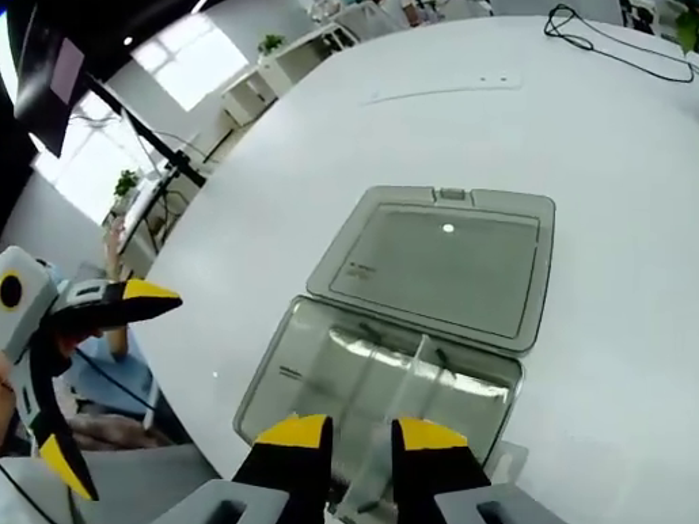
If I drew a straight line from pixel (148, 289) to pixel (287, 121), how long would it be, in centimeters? 58.3 centimeters
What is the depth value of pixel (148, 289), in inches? 6.6 inches
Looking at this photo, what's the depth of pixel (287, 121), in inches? 24.7 inches
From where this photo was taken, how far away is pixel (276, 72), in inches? 121.9 inches
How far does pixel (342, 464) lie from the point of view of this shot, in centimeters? 16.3 centimeters
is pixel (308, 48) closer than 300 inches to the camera yes
